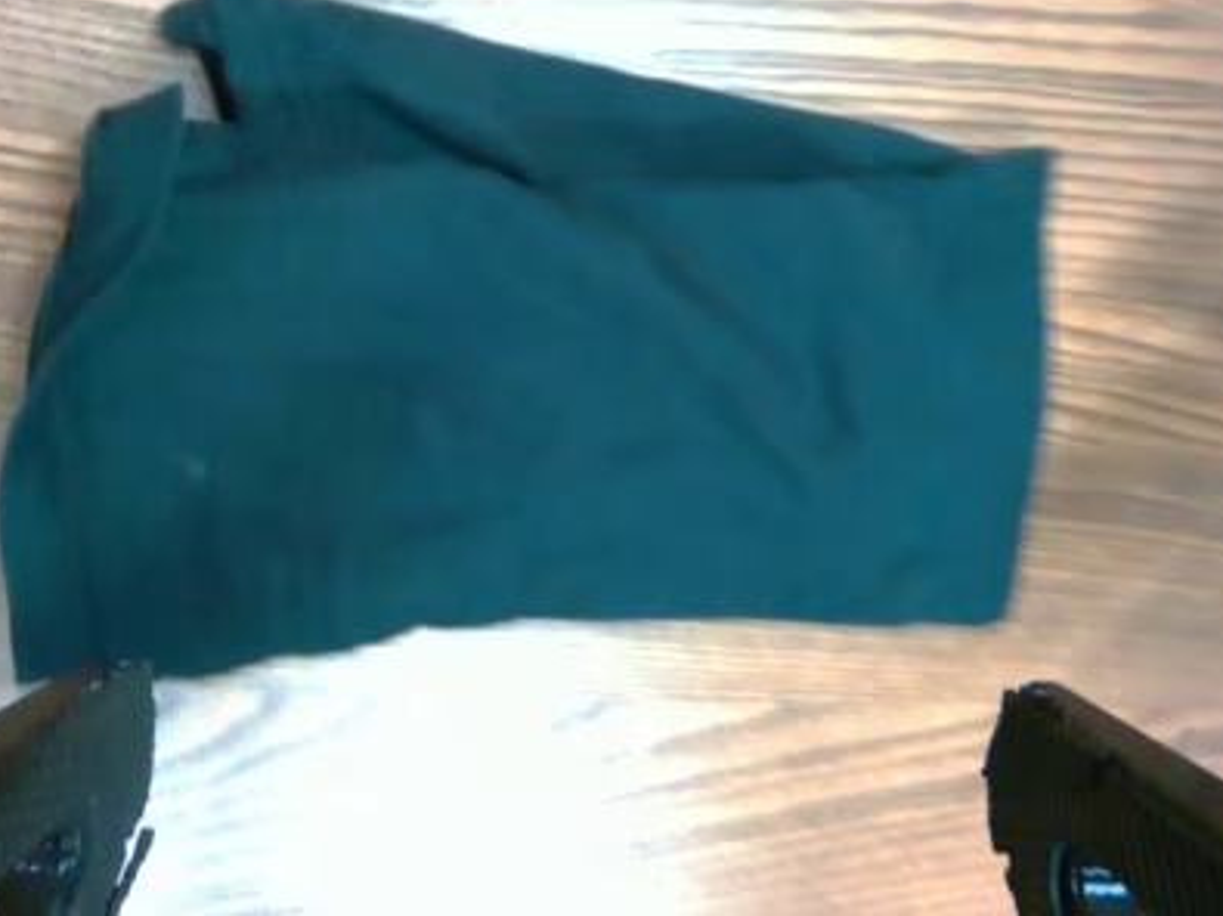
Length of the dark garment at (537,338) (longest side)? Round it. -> 13 inches
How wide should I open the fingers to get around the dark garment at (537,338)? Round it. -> 7 inches
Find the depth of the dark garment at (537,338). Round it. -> 13 inches
